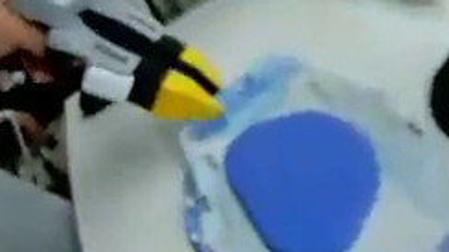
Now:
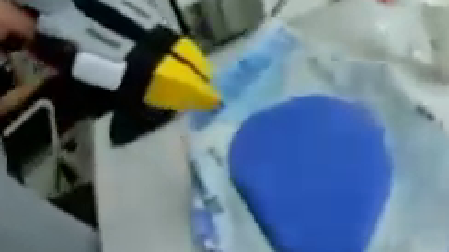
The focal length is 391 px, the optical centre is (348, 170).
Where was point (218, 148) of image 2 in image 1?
moved
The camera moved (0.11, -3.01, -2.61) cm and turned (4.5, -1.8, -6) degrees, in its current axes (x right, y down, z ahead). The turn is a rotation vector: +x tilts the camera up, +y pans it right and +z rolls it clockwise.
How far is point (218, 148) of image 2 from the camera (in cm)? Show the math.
Match in image 1: it moved, so can't triangulate
Estimated depth ≈ 22.9 cm
